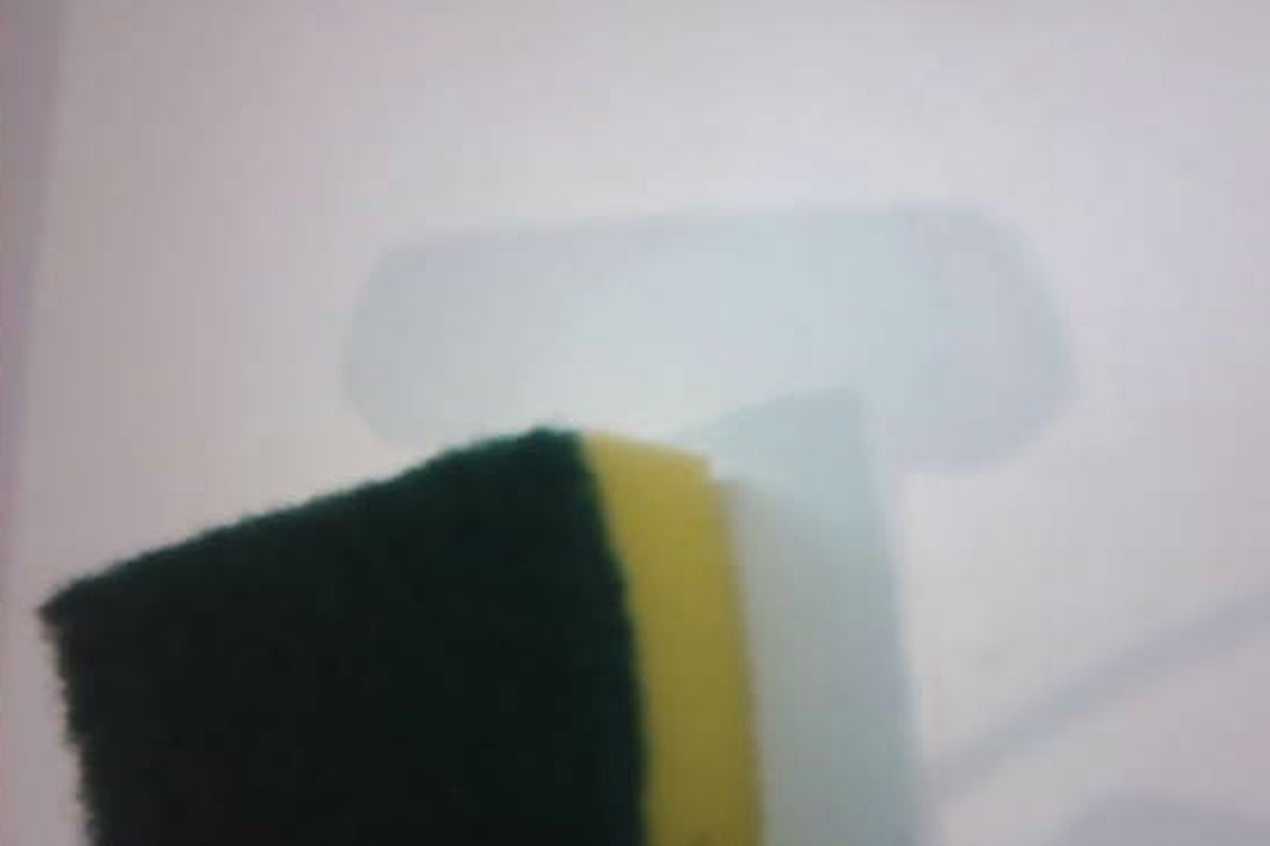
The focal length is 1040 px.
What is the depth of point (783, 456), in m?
0.112
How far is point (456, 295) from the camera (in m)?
0.132
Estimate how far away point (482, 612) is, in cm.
8.9
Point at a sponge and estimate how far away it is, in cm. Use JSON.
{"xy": [353, 766], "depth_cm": 9.3}
